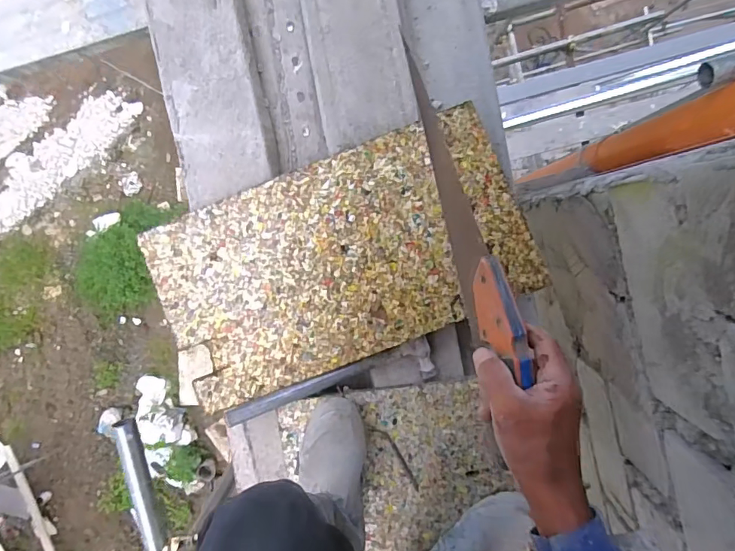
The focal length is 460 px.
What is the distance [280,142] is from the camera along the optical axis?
0.81m

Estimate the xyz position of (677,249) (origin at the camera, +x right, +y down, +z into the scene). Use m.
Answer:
(0.447, -0.039, 0.681)

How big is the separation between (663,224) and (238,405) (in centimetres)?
71.6

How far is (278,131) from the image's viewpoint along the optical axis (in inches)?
31.96

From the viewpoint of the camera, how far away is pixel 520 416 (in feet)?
1.16

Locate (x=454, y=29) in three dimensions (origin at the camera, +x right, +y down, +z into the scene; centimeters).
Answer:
(14.6, -42.0, 78.8)

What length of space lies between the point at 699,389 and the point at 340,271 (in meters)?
0.58

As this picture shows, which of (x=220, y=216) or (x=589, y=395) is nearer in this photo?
(x=220, y=216)

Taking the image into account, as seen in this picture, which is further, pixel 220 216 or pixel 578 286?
pixel 578 286

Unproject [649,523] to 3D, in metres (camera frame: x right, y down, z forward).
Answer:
(0.634, 0.559, 1.071)

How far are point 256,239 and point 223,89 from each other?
10.01 inches

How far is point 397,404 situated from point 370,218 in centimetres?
31.0

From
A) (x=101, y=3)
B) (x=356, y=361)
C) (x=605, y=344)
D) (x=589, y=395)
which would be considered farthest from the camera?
(x=589, y=395)

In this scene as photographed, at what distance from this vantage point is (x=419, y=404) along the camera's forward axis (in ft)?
2.53

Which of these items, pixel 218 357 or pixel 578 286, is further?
pixel 578 286

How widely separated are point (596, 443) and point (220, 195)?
1.21 metres

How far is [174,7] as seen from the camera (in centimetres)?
74.8

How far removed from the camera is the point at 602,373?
44.80 inches

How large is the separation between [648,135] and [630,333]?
20.70 inches

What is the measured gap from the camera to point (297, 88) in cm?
80.2

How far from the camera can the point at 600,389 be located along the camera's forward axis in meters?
1.18

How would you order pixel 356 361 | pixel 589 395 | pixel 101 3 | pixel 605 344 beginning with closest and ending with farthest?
pixel 356 361
pixel 101 3
pixel 605 344
pixel 589 395

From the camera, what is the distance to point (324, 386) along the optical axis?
0.76 m
